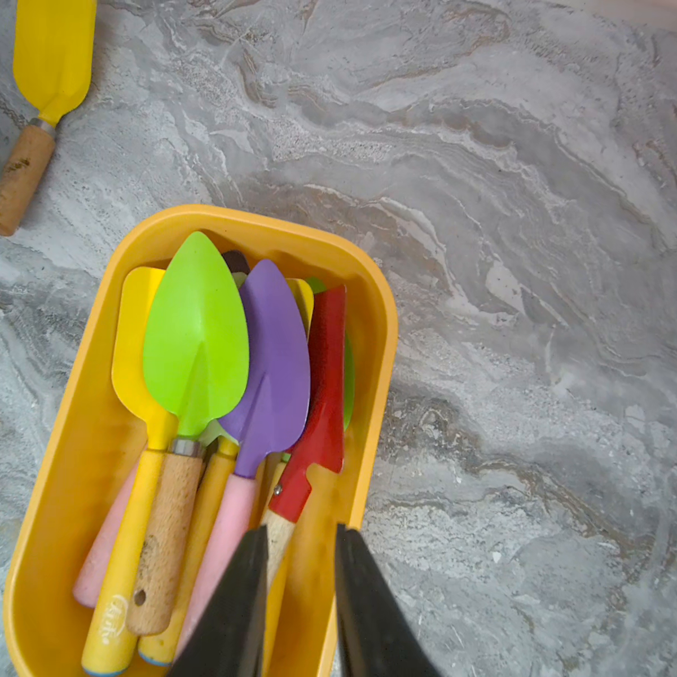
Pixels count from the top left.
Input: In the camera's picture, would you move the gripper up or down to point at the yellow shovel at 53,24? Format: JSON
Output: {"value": "up"}
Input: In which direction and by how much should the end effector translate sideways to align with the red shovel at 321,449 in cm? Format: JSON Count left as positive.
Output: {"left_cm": -0.7}
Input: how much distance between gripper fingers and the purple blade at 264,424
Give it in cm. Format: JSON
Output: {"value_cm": 12.1}
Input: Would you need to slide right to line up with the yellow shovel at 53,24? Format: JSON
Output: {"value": false}
